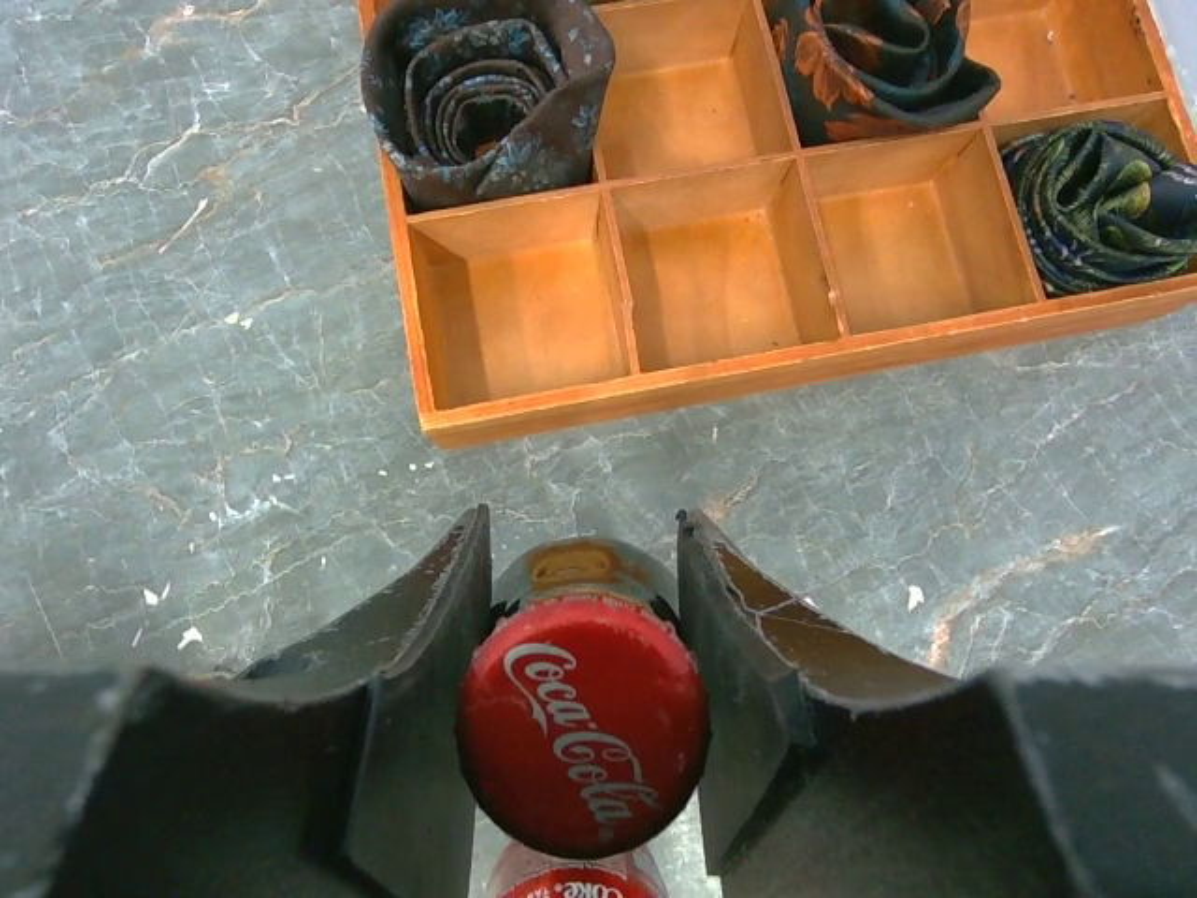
Could you tell me whether the red cap would fit into a gap 2 centimetres wide?
1: Yes 2: No
Answer: 2
Where along the depth axis is the red cap, counting from the camera?
1: 5 centimetres 2: 9 centimetres
Answer: 2
